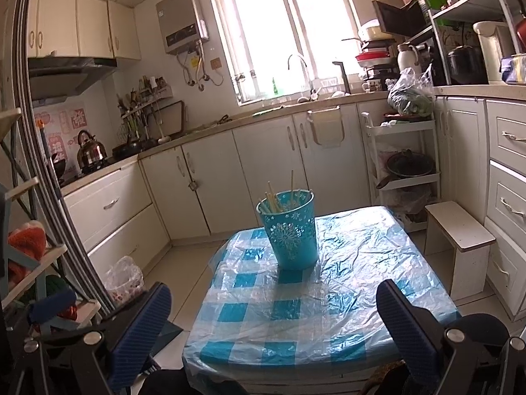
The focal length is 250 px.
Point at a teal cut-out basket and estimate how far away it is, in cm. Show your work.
Location: (291, 230)
Edges: (268, 238), (315, 225)
Size in the image = √((315 - 268)² + (238 - 225)²) = 49 px
Actual size ≈ 10.9 cm
Depth = focal length · actual size / size in the image = 250 · 10.9 / 49 = 55.6 cm
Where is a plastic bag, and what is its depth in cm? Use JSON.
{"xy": [412, 96], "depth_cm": 97.3}
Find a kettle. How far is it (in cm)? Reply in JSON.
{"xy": [92, 152], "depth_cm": 142.8}
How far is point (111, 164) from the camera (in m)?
1.488
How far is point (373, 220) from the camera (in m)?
0.712
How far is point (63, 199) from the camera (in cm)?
67.9
